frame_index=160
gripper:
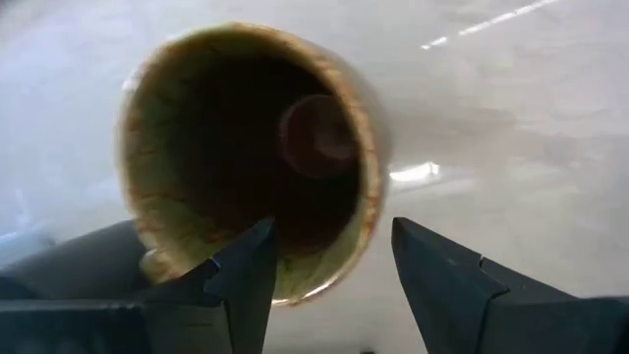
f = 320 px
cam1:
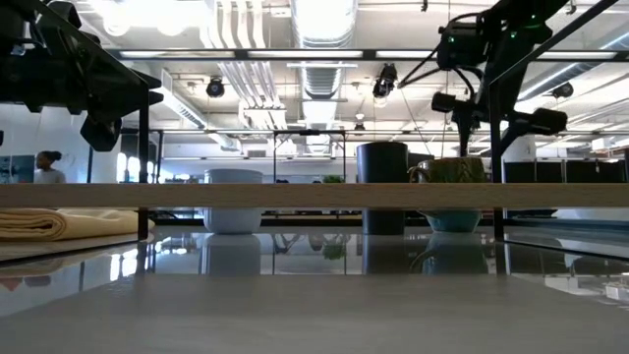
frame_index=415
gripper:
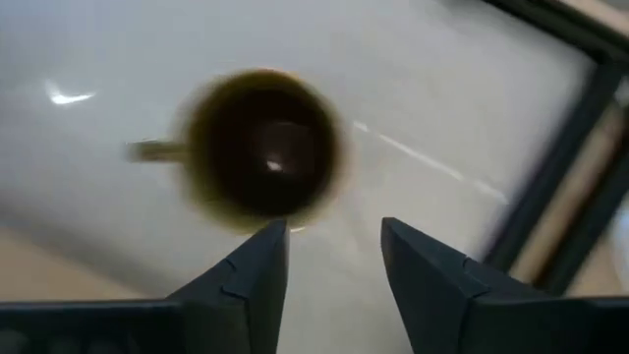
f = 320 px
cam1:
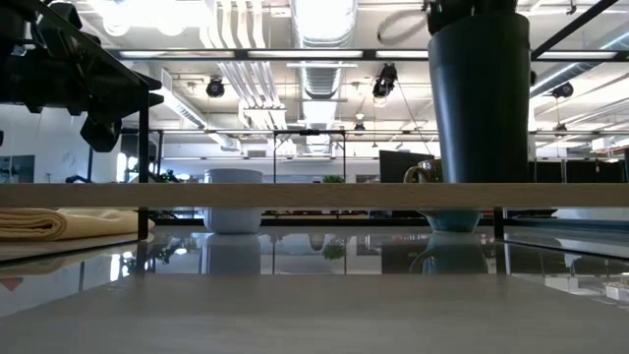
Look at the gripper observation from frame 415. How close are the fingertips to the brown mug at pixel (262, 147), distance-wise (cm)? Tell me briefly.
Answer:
The brown mug at pixel (262, 147) is located 19.4 cm from the end effector's fingertips.
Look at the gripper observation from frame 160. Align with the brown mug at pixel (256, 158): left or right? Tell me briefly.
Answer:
The brown mug at pixel (256, 158) lies to the gripper's left.
